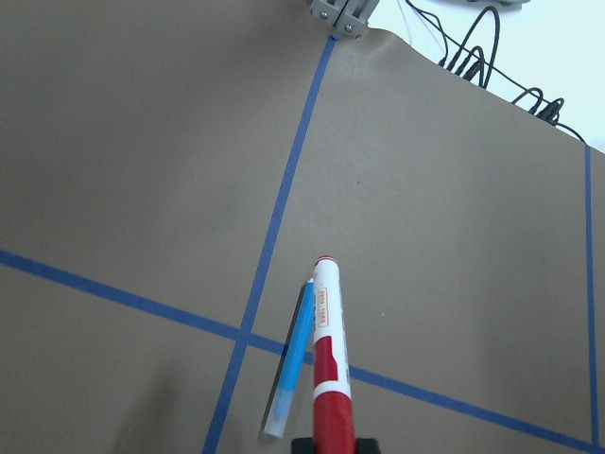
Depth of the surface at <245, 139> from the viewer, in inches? 17.2 in
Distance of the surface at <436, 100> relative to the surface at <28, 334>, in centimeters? 49.3 cm
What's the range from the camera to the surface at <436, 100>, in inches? 21.6 in
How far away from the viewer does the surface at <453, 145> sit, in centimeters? 53.4 cm
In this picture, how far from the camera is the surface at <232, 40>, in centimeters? 47.0 cm
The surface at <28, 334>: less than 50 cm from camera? yes
